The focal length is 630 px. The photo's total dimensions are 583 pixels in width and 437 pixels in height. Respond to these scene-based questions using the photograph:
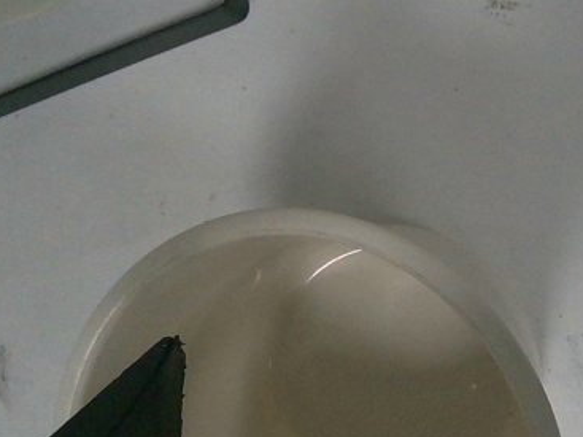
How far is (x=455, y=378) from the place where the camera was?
179mm

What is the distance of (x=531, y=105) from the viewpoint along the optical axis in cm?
17.6

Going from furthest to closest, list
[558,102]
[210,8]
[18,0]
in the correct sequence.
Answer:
[210,8] > [558,102] > [18,0]

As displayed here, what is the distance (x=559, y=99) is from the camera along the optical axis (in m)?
0.17

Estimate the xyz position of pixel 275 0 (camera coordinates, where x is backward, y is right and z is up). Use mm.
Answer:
(-203, -5, 70)

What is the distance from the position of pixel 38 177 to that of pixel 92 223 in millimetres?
28

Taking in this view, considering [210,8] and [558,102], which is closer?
[558,102]

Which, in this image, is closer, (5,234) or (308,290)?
(308,290)

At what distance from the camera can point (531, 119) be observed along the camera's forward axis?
0.18 meters

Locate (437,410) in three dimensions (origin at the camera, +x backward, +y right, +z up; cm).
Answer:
(-18.1, 4.2, -5.6)

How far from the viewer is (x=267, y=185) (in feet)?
0.67

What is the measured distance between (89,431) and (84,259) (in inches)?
6.01

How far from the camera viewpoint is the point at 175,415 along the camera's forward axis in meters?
0.10

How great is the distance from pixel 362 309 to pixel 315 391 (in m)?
0.03

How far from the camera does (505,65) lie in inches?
7.03

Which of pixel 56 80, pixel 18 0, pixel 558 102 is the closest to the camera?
pixel 18 0

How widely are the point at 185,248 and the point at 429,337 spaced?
0.09 meters

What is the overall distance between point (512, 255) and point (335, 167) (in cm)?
5.9

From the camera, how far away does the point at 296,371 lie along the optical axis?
0.19 meters

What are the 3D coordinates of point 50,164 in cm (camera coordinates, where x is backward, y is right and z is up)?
(-23.2, -8.4, 1.9)

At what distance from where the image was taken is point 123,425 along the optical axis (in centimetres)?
8.3

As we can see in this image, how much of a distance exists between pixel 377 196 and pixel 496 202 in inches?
1.41
